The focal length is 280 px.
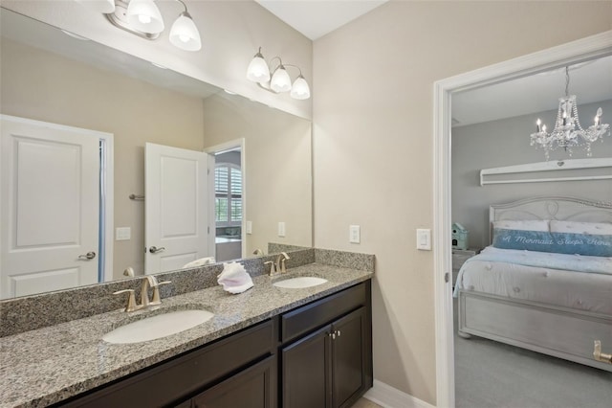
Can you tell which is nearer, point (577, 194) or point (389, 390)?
point (389, 390)

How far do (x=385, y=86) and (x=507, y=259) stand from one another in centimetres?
247

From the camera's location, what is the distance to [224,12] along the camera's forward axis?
177 centimetres

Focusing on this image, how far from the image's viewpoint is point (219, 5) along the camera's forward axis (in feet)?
5.70

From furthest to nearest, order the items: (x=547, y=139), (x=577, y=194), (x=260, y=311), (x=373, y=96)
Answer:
(x=577, y=194), (x=547, y=139), (x=373, y=96), (x=260, y=311)

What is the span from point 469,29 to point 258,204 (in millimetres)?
1722

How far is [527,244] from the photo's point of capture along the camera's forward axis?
3867 mm

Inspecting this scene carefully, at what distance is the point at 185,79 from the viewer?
5.23 ft

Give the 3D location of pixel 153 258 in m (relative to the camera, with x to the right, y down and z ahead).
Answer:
(-0.80, 0.28, 1.47)

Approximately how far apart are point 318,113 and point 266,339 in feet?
5.79

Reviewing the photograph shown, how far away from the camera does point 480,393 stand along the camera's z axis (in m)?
2.07

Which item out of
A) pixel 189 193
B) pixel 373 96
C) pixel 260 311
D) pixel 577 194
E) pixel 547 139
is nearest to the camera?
pixel 260 311

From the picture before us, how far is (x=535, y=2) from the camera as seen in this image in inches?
55.7

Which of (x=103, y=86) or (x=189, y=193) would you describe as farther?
(x=189, y=193)

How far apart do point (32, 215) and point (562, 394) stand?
336 cm

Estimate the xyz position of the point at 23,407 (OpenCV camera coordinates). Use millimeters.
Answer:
(-659, 474, 656)

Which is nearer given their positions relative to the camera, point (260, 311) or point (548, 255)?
point (260, 311)

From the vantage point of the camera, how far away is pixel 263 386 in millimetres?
1247

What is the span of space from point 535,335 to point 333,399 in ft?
6.89

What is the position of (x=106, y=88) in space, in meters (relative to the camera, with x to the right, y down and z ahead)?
(-0.94, -0.54, 1.33)

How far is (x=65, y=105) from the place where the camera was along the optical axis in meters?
1.20

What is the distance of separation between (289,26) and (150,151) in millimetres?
1496

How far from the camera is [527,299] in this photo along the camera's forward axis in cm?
259
